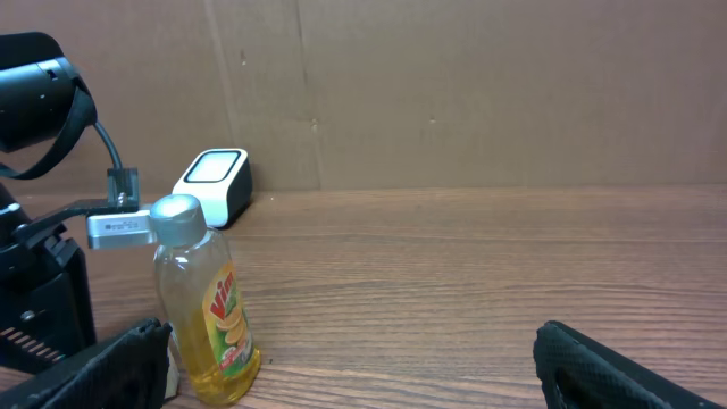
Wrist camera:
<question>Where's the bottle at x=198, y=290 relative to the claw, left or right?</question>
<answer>It's left for the bottle at x=198, y=290.</answer>
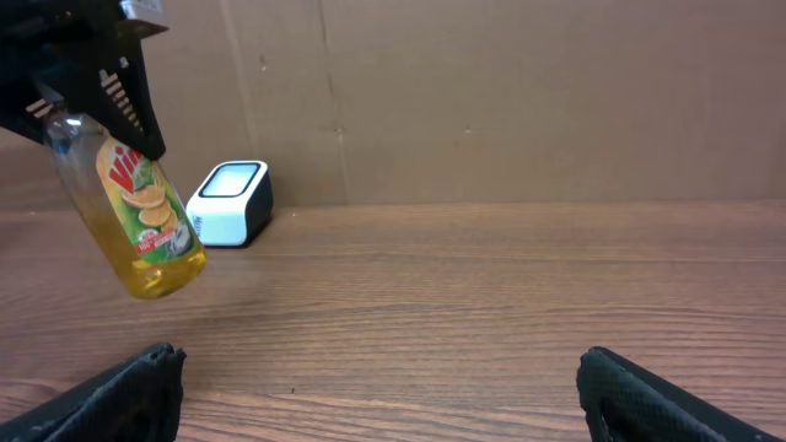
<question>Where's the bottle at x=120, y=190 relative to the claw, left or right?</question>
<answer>It's left for the bottle at x=120, y=190.</answer>
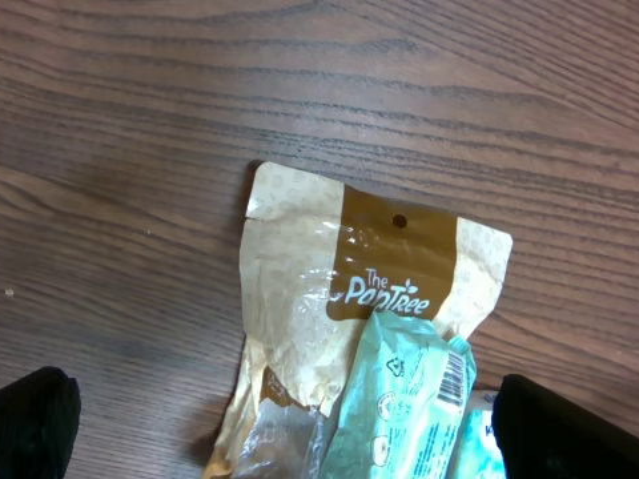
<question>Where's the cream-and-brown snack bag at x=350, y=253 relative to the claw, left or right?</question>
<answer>It's right for the cream-and-brown snack bag at x=350, y=253.</answer>
